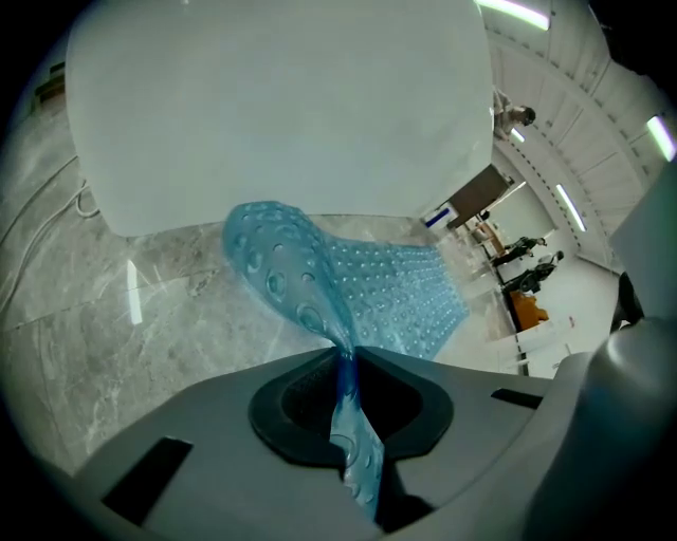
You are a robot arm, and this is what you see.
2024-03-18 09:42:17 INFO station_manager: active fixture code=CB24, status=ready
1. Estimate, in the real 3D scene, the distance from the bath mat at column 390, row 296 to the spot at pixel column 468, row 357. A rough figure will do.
21 inches.
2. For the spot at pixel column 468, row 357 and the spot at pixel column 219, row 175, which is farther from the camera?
The spot at pixel column 468, row 357.
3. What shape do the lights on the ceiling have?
Long, narrow strips
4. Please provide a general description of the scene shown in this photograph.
A gripper is holding a translucent blue, flexible mat covered in raised bumps and round cup-like features. A plain white surface stands beyond it, above a grey marbled floor. In the background on the right, there is a large indoor room with long ceiling lights and various furnishings or equipment.
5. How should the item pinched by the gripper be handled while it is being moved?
It should be held firmly and moved slowly, as it is flexible and may swing or fold.
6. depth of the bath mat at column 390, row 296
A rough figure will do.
17 inches.
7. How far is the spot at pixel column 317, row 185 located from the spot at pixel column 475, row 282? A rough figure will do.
60 inches.
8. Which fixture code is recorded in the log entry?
CB24
